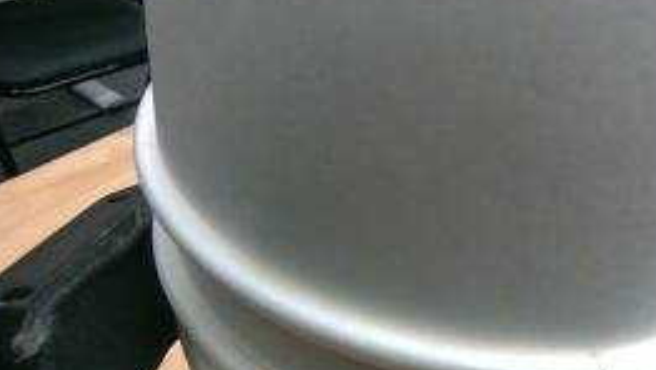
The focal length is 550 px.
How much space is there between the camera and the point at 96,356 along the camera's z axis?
74 mm

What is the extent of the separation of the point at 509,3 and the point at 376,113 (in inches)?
0.43

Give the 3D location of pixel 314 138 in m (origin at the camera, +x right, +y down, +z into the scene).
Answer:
(-0.001, -0.003, 0.039)

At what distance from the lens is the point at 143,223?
81 mm

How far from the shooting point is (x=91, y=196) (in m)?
0.463

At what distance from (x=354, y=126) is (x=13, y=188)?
1.649 ft

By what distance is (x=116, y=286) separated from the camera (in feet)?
0.248

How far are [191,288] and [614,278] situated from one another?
0.144ft

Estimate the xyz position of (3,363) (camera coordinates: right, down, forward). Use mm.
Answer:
(-37, 21, 67)

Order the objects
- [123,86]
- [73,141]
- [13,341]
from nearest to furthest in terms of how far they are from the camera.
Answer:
[13,341], [73,141], [123,86]

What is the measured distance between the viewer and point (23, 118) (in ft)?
5.521

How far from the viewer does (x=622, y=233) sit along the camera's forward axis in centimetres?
3.7

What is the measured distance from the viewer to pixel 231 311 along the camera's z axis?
5.6 cm

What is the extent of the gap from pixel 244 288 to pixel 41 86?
1.114 metres

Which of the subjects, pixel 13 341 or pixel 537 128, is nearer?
pixel 537 128

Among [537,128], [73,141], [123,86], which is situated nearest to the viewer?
[537,128]

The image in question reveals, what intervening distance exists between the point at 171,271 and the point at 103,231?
0.017m

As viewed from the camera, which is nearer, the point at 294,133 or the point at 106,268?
the point at 294,133

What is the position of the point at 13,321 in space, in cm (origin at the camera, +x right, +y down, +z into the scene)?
(-3.5, 1.6, 6.6)

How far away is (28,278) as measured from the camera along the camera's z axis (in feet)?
0.232

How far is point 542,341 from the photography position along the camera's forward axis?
0.139ft

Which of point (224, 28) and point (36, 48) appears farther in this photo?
point (36, 48)
